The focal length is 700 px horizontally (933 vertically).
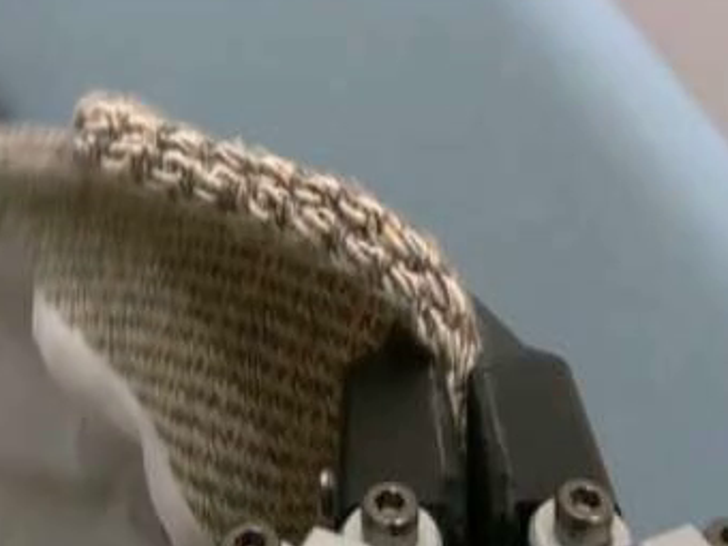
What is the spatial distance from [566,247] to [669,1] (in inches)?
7.63

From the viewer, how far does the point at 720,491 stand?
16.08 inches

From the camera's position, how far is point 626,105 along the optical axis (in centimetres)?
45.1

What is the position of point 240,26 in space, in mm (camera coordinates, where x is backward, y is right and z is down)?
(-551, -95, -141)

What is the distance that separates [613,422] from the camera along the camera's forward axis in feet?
1.429

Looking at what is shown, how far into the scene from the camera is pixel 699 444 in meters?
0.414

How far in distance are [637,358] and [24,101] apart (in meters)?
0.569

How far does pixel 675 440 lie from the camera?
0.420m

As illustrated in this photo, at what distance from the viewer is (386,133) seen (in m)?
0.500

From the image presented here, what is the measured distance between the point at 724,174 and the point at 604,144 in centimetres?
7.7

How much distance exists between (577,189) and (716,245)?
0.088 m

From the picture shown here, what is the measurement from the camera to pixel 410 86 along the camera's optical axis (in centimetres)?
49.2

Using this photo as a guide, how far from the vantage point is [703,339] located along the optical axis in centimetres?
41.6

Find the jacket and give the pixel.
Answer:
(275,260)

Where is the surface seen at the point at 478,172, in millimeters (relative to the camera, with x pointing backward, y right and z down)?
(-473, 77, -50)
